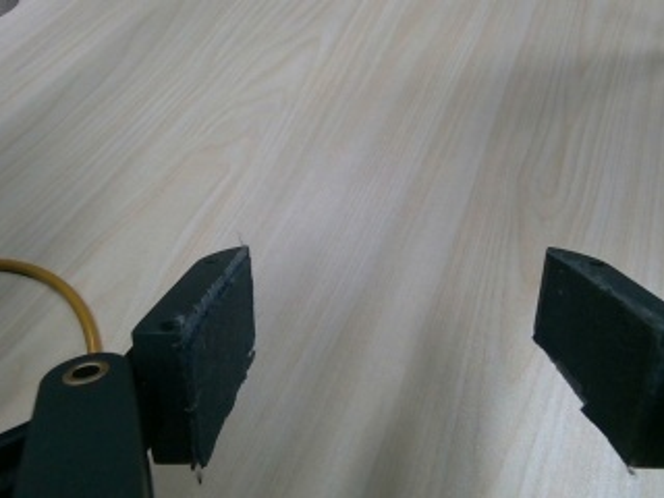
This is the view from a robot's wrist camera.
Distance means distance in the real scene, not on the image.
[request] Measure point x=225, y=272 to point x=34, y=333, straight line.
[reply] 15.8 cm
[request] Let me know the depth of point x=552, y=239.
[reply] 20.1 cm
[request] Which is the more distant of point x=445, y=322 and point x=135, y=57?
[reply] point x=135, y=57
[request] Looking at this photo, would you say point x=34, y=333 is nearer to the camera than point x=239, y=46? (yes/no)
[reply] yes
